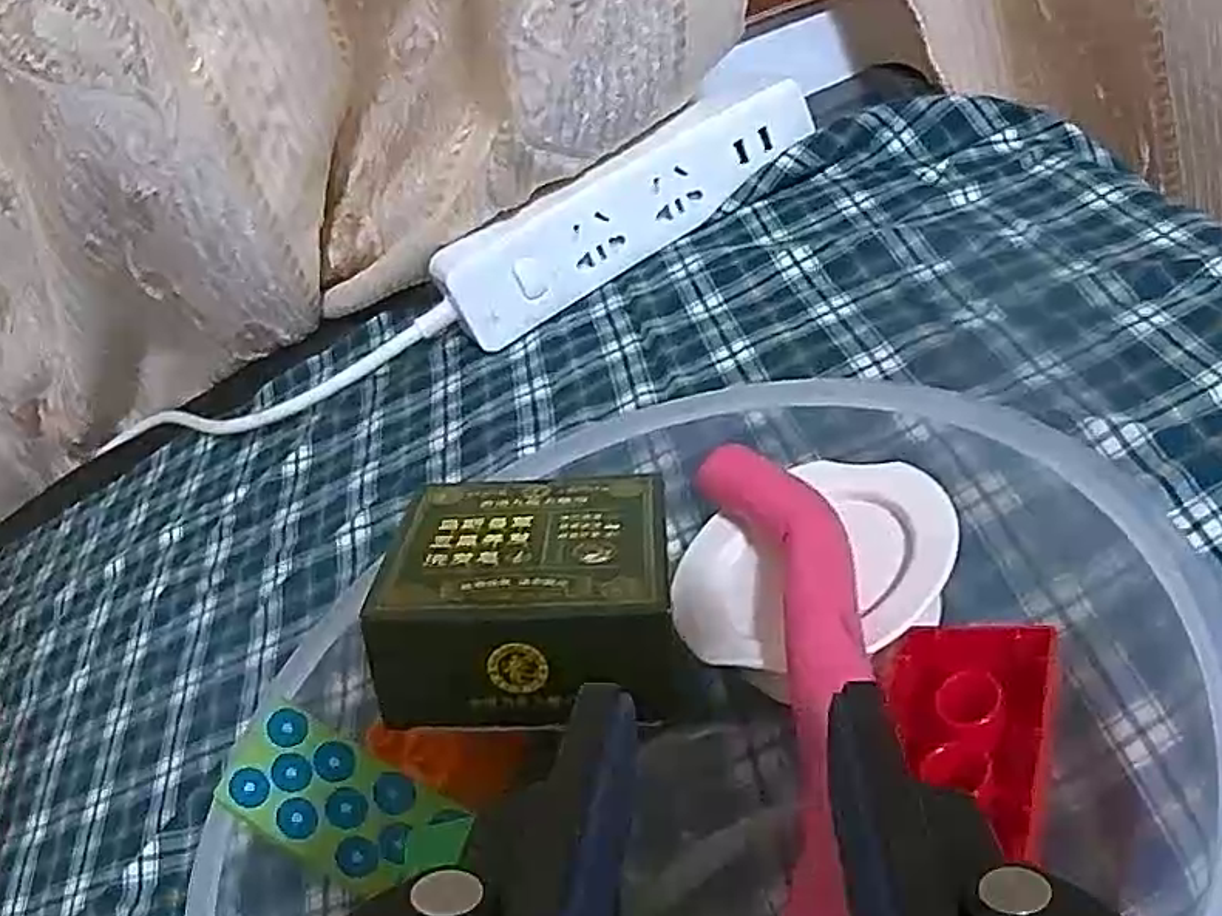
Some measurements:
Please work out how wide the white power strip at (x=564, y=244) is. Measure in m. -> About 0.046 meters, judging by the image.
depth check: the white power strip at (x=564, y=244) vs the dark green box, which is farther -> I'd go with the white power strip.
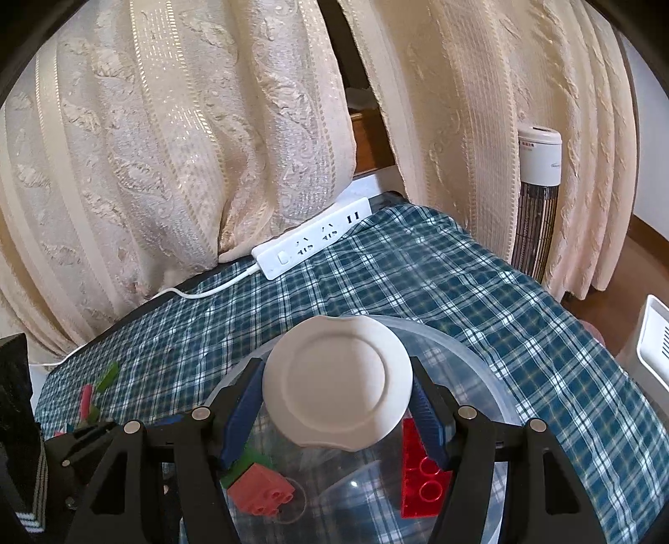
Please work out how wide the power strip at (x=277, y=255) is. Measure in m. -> About 0.046 meters, judging by the image.
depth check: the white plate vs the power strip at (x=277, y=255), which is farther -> I'd go with the power strip.
